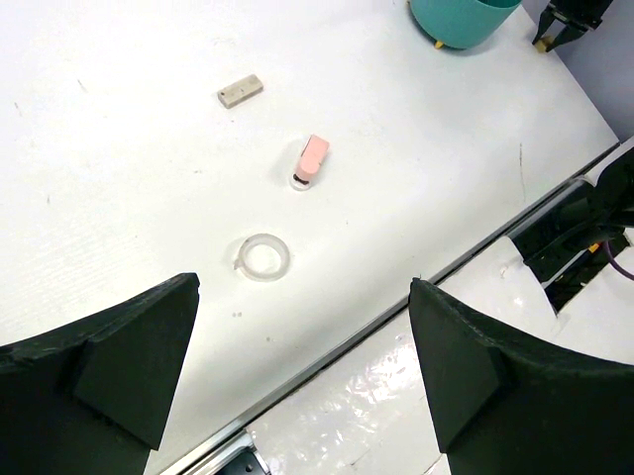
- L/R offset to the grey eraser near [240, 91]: Left: 8.7 cm.
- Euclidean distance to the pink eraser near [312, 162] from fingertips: 29.6 cm.
